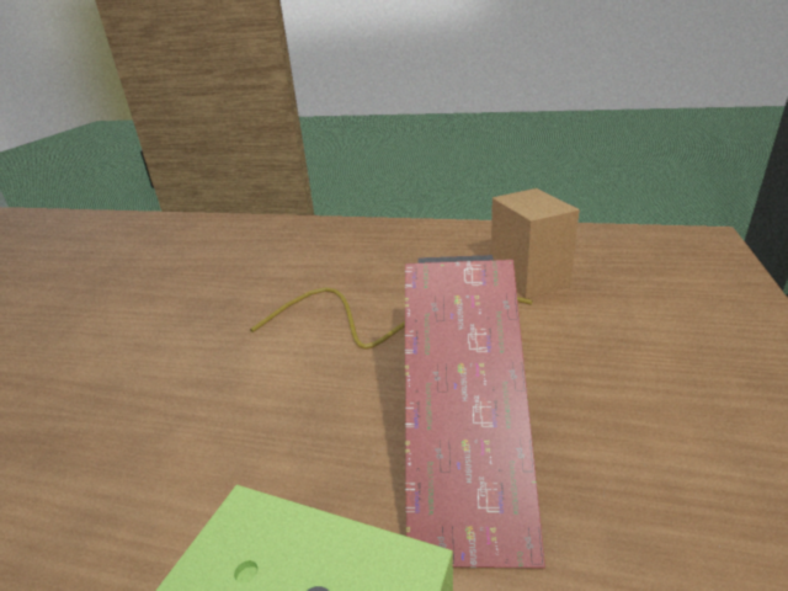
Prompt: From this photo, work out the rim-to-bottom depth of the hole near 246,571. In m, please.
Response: 0.006

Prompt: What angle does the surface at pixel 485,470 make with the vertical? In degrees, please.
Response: 56

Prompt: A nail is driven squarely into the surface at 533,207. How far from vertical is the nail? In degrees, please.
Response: 0

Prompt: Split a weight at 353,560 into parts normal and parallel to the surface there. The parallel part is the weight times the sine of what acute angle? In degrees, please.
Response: 0

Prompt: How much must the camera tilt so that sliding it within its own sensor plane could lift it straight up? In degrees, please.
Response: 31

